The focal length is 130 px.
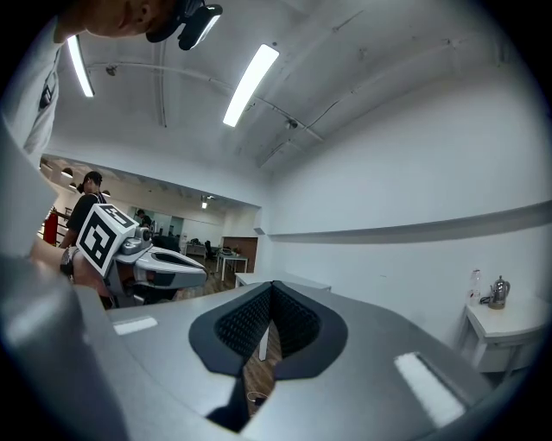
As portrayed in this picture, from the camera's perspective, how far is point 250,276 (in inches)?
70.41

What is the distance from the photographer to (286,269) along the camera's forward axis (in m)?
2.383

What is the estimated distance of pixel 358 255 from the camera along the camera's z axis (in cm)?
135.6

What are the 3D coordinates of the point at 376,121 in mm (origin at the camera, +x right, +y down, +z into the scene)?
(1282, -1265, 1159)

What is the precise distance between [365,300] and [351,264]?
0.454 metres

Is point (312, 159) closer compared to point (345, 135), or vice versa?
point (345, 135)

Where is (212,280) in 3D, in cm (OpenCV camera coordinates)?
(-178.9, 172.4, 329.8)

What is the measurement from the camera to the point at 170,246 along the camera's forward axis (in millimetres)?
1243

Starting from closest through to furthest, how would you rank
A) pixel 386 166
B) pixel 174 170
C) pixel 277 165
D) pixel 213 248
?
pixel 386 166, pixel 174 170, pixel 277 165, pixel 213 248

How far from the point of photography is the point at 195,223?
205.70 inches

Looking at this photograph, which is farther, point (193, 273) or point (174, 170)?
point (174, 170)

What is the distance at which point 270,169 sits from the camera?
123.81 inches

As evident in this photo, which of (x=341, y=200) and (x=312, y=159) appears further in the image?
(x=312, y=159)

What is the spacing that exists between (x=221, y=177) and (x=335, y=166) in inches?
86.63

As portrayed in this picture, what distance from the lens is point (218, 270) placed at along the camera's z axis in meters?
4.380

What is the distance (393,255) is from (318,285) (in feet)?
3.220

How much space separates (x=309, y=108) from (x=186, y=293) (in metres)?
3.945

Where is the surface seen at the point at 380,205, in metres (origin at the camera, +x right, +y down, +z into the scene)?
(1.066, -0.147, 1.112)

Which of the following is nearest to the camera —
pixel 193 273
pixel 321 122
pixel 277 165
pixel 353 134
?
pixel 193 273

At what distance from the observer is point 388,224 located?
102.4 centimetres

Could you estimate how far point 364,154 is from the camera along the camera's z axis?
131.3 centimetres

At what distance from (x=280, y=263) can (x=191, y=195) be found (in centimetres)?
509.2

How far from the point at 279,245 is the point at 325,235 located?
114.3 centimetres
